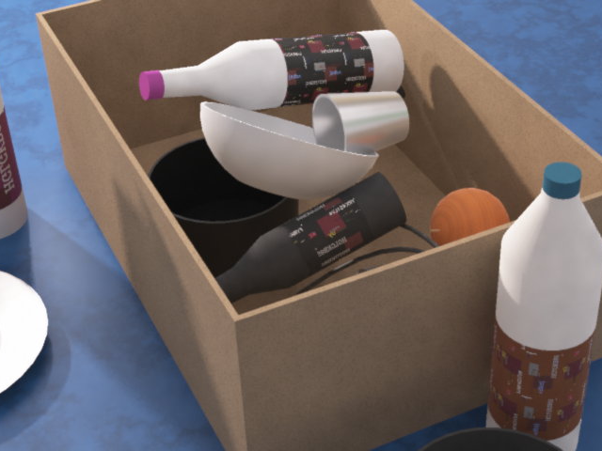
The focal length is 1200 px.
Input: Is the distance from the camera to the bowl at 278,154 smaller than the distance from the camera to the spot at pixel 447,107?
Output: yep
Input: please estimate depth for the cup at 360,121
Answer in a sentence.
Output: From where the picture was taken, the cup at 360,121 is about 4.0 feet away.
Input: How far off is the bottle at 316,239 from whoever took this picture? Answer in a sentence.
Output: The camera sees the bottle at 316,239 at a depth of 3.9 feet.
Input: Ranking the spot at pixel 336,373 and the spot at pixel 400,130 by distance from the camera, which comes out farther? Answer in a sentence.
Output: In terms of distance to the camera, between the spot at pixel 336,373 and the spot at pixel 400,130 the larger belongs to the spot at pixel 400,130.
Input: what is distance between the bowl at 278,154 and the bottle at 316,239
Answer in a sentence.
Output: The vector from the bowl at 278,154 to the bottle at 316,239 has a length of 0.3 feet.
Input: From this vantage point, how far off is the spot at pixel 416,360? Answer in a sentence.
Output: Relative to the camera, the spot at pixel 416,360 sits at a depth of 3.6 feet.
